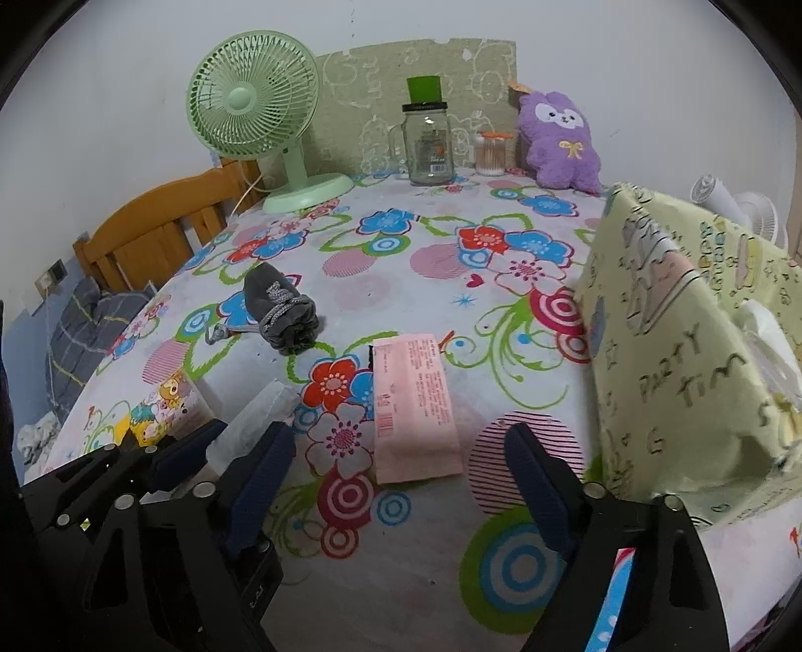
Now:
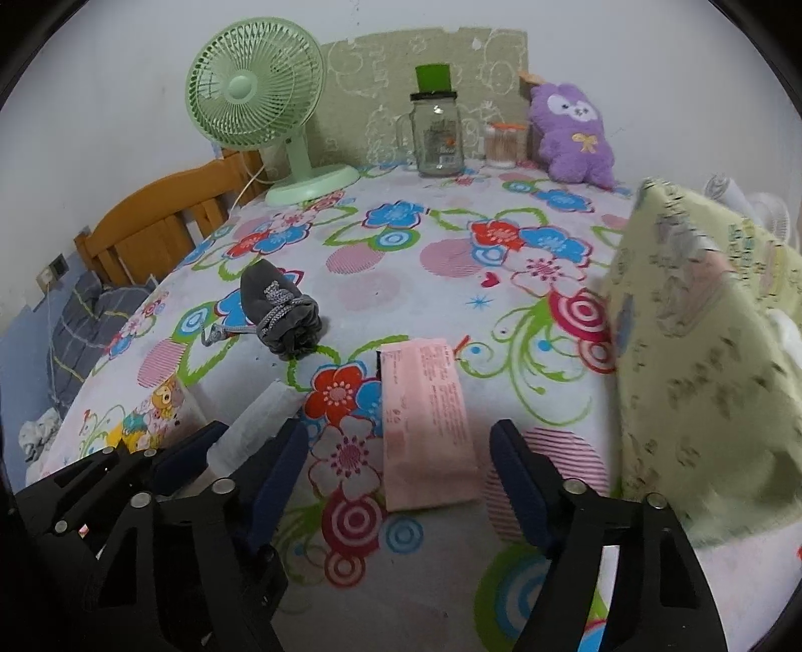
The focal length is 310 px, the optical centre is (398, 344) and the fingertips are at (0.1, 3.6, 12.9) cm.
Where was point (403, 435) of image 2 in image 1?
[392, 418]
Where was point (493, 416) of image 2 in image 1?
[475, 401]
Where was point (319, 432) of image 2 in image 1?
[316, 418]
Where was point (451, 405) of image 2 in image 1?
[436, 391]
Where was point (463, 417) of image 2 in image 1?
[447, 400]
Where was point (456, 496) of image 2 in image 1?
[440, 471]
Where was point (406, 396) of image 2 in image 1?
[395, 384]
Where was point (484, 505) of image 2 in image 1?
[467, 480]
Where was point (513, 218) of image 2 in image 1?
[498, 223]
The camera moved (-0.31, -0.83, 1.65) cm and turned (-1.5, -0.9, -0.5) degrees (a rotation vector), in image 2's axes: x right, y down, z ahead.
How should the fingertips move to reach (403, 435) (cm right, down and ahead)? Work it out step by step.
Match in image 1: (392, 418)
Lens distortion: small
Without the rotation = (392, 418) rotated by (1.5, 0.9, 0.5) degrees = (396, 409)
Shift in y = 409 - 435 = -26 px
Pixels from centre = 409 - 344 = 65 px
Depth = (focal length · move down - pixels from centre · move ahead) / shift = (310 · (-0.83) - 65 · 1.65) / (-26) = (-257.3 - 107.25) / (-26) = -364.55 / (-26) = 14.0 cm
Right of the camera ≈ 0.2 cm
Down from the camera ≈ 4.3 cm
From the fingertips = (right, down, depth) - fingertips = (0.2, 4.3, 14.0) - (0.1, 3.6, 12.9) = (0.1, 0.7, 1.1) cm
Would the fingertips close on that exact spot? maybe
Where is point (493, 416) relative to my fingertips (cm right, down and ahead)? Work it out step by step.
Match in image 1: (475, 401)
Lens distortion: too large to triangulate
Depth ≈ 14.1 cm
Right of the camera ≈ 4.6 cm
Down from the camera ≈ 3.5 cm
From the fingertips = (right, down, depth) - fingertips = (4.6, 3.5, 14.1) - (0.1, 3.6, 12.9) = (4.5, -0.1, 1.2) cm
Would the fingertips close on that exact spot? maybe
